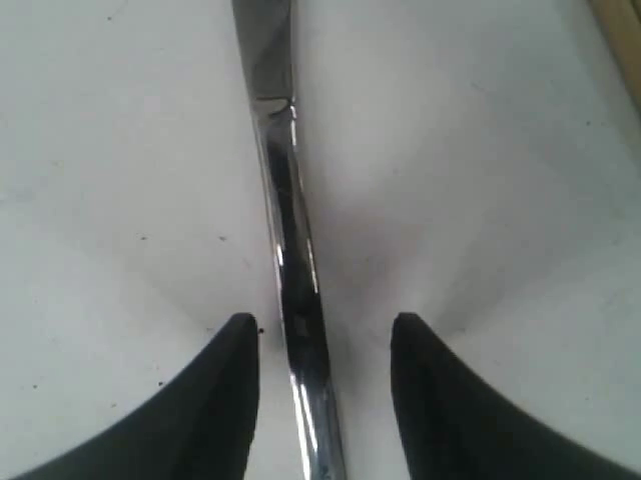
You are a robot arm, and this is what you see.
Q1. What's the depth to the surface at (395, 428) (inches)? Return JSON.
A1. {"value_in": 5.2}

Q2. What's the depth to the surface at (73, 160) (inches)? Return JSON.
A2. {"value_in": 5.0}

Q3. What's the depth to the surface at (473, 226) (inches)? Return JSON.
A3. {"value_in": 5.0}

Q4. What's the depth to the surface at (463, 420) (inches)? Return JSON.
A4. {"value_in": 2.9}

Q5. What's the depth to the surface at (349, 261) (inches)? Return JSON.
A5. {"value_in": 5.1}

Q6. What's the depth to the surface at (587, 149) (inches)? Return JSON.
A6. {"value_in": 5.0}

